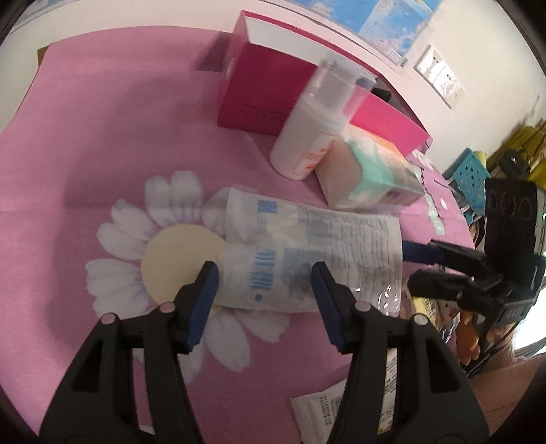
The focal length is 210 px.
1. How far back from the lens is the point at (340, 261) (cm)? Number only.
13.5
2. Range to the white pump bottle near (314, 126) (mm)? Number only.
146
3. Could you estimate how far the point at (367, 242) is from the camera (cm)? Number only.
14.8
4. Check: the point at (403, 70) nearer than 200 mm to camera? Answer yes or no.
No
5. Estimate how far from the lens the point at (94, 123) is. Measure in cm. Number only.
14.1
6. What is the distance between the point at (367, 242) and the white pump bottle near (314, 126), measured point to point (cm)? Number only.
9.7
